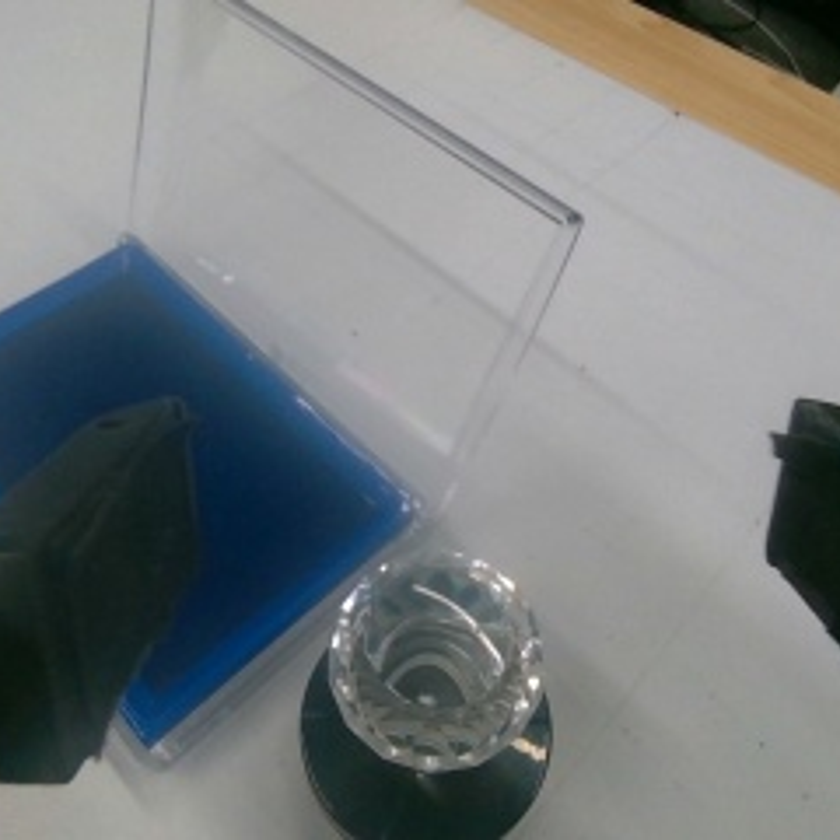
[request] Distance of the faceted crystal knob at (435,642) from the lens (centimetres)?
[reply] Approximately 12.0cm.
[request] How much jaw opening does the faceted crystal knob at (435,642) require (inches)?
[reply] About 1.3in, judging by the image.
